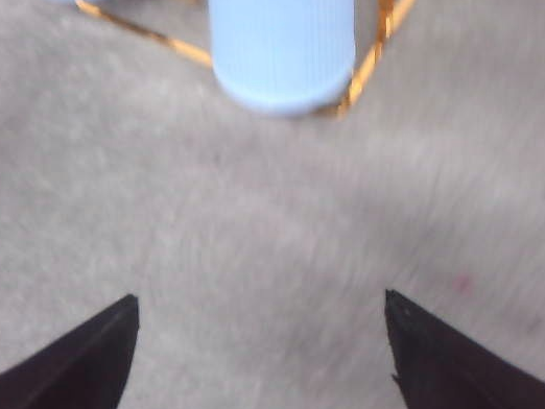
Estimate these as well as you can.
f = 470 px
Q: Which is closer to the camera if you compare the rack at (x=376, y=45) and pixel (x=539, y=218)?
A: pixel (x=539, y=218)
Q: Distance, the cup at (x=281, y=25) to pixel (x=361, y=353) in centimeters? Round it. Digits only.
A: 17
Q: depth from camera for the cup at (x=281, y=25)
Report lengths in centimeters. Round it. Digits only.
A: 22
